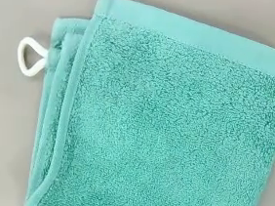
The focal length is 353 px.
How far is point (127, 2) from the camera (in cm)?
23.8
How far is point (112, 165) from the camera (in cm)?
24.7
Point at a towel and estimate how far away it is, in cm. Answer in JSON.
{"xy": [160, 165], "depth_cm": 24.8}
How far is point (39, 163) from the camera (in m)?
0.26
